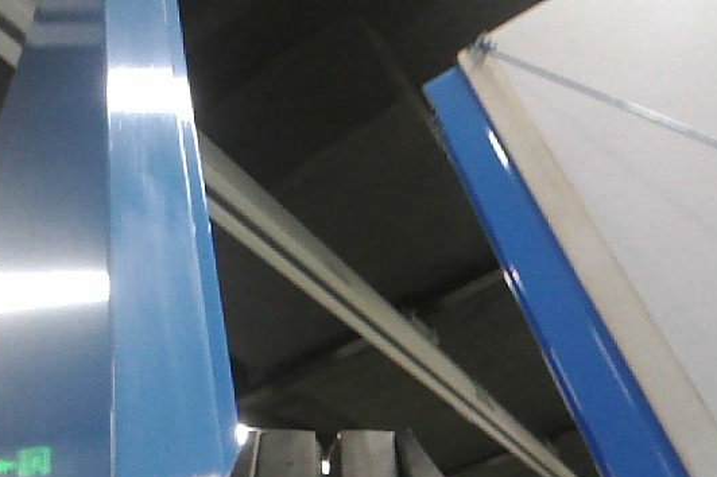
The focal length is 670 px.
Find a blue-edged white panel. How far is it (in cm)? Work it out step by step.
Location: (555, 365)
Edge pixels: (555, 380), (618, 350)
Apparent size = sqrt((618 - 555)**2 + (380 - 350)**2) = 70 px
Physical size ~ 5.9 cm
Depth = focal length * physical size / apparent size = 670 * 5.9 / 70 = 56.5 cm
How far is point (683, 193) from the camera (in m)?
0.56
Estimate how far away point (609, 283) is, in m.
0.56
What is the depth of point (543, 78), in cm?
68.5
